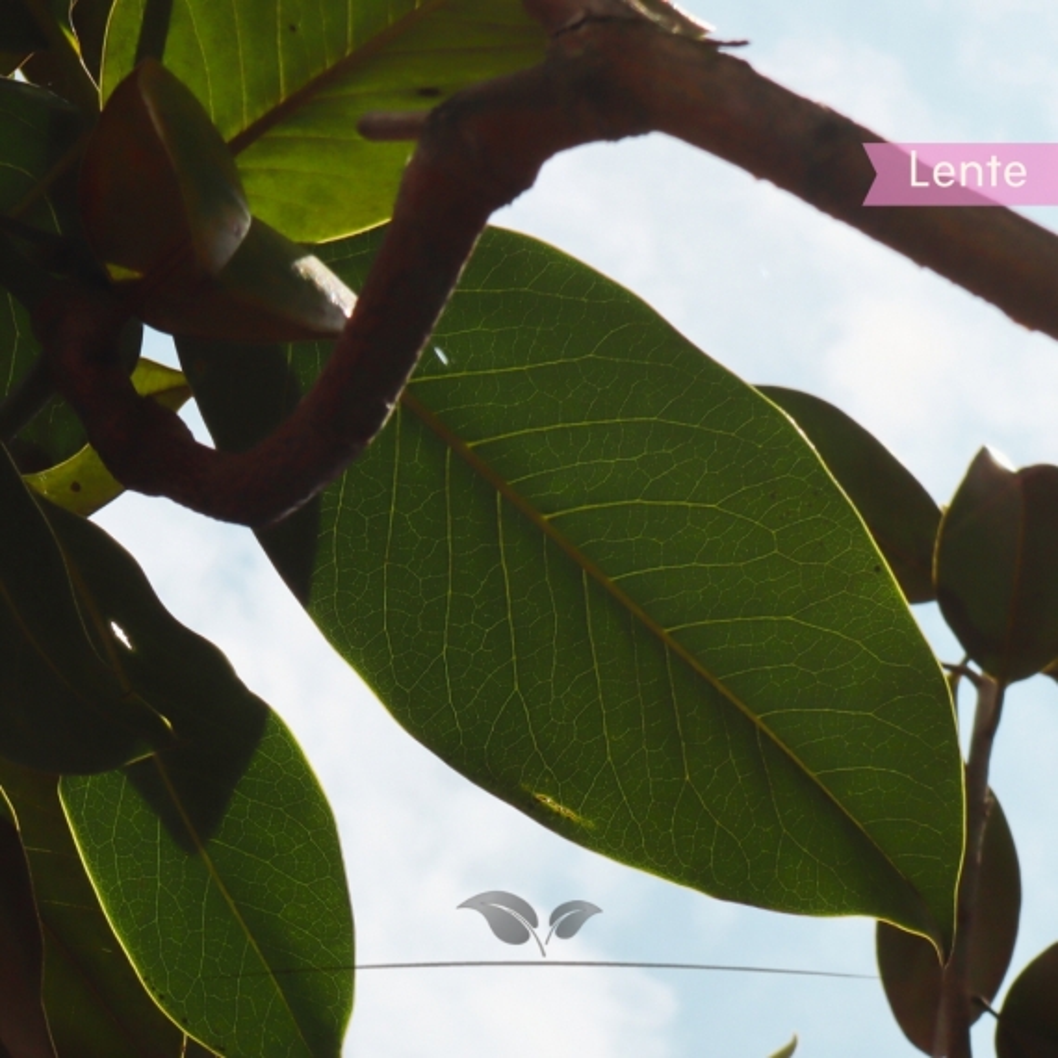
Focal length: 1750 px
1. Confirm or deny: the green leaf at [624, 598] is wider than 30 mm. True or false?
True.
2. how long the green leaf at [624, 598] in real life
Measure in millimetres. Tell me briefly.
close to 165 mm
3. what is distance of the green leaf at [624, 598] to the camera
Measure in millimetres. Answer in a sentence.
The camera is 306 mm from the green leaf at [624, 598].
